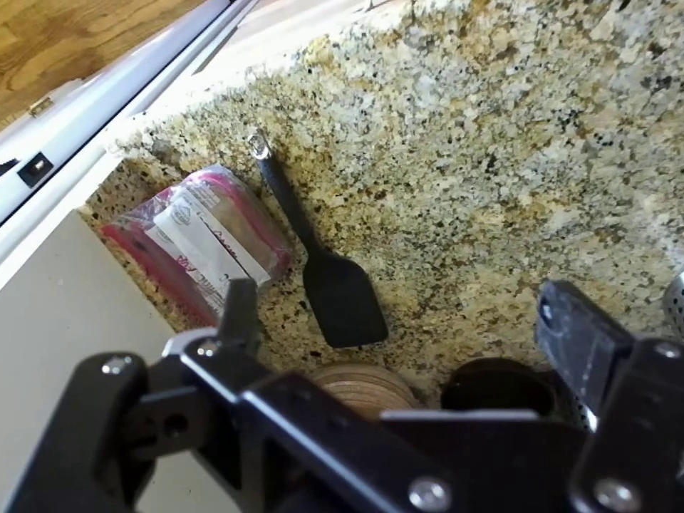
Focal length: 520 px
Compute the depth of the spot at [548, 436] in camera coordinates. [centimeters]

About 9.5 centimeters

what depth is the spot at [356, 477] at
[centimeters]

About 7.3 centimeters

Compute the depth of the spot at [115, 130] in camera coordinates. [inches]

About 24.1 inches

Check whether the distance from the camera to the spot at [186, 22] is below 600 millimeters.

No

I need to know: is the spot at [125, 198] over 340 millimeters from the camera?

Yes

